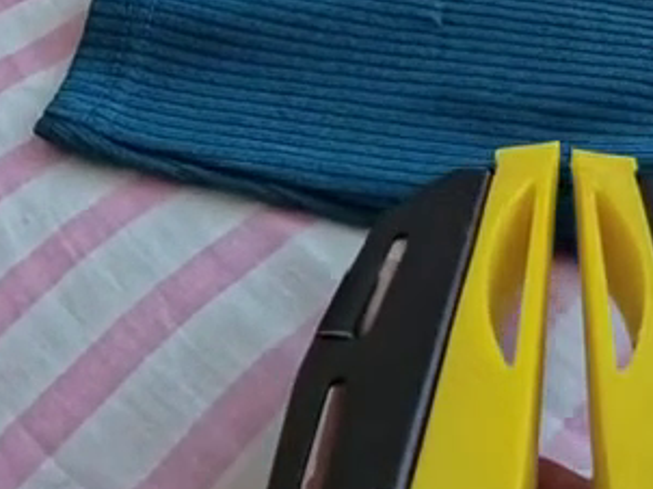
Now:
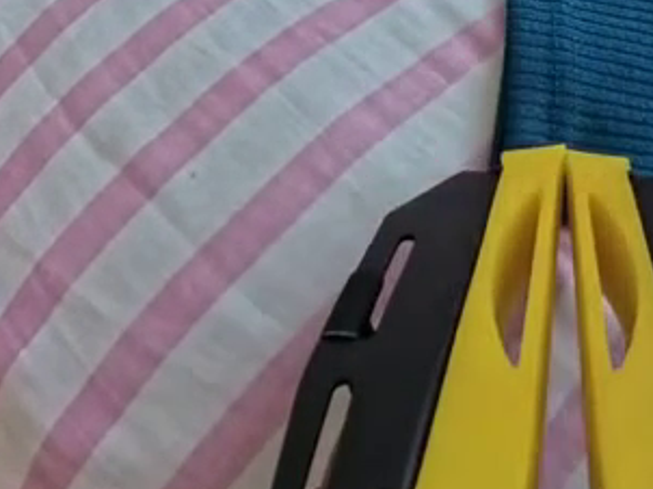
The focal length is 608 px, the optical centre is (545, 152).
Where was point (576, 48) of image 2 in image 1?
out of view
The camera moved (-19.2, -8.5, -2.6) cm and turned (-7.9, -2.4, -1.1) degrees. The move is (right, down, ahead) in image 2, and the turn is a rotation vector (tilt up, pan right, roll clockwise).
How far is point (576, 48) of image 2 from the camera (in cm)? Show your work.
In image 1: out of view, so can't triangulate
Estimated depth ≈ 27.6 cm
